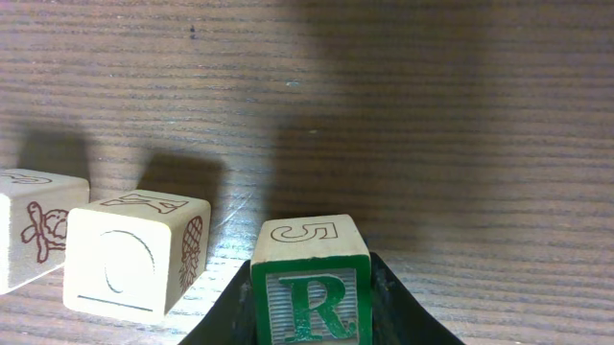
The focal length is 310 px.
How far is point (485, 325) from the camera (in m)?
0.11
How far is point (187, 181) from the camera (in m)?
0.11
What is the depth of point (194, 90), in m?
0.11
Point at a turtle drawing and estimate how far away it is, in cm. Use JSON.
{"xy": [54, 230], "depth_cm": 10.0}
